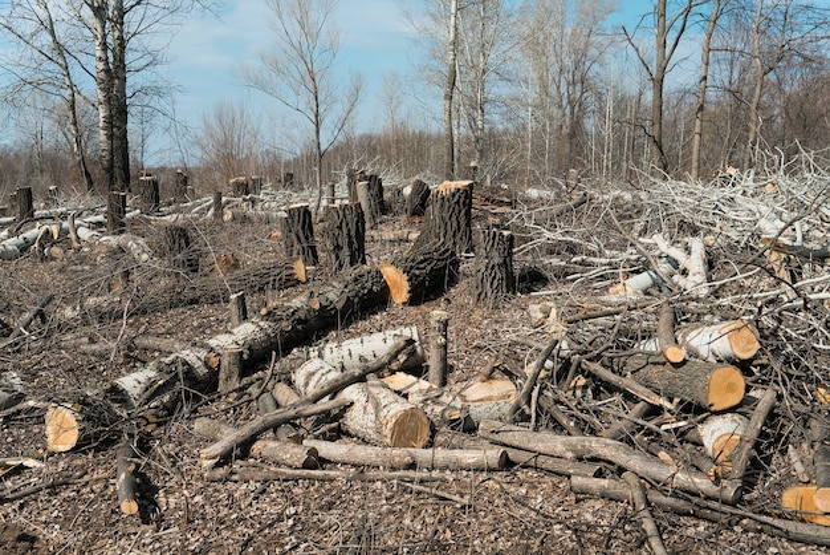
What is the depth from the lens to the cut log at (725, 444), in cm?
356.2
